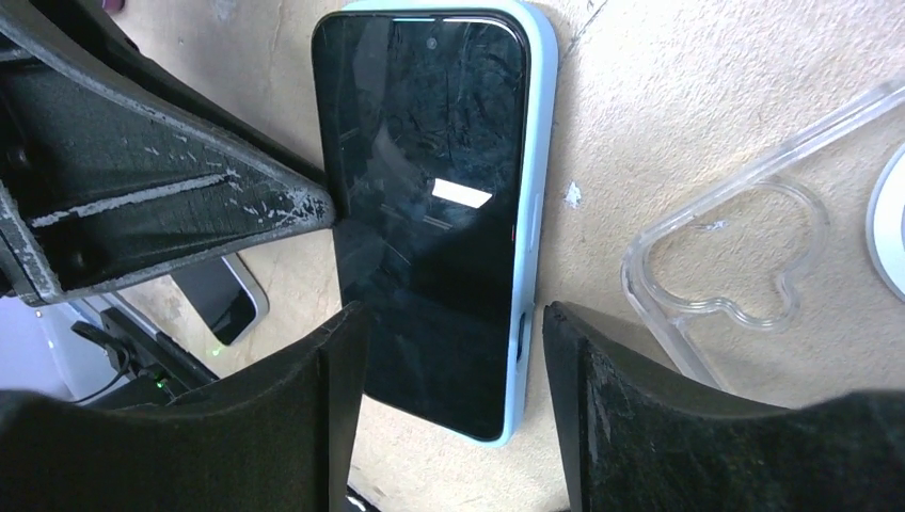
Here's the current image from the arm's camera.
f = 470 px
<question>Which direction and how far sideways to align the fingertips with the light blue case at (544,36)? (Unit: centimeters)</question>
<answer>Right by 2 centimeters.</answer>
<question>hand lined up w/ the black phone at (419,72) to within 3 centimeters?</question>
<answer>No.</answer>
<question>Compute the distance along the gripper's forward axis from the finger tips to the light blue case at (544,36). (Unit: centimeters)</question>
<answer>3 centimeters.</answer>
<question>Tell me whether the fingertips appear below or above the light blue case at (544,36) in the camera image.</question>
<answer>Below.</answer>
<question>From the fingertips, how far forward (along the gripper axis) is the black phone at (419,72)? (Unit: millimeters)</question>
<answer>40 millimeters.</answer>
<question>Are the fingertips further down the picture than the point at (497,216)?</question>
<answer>Yes.</answer>
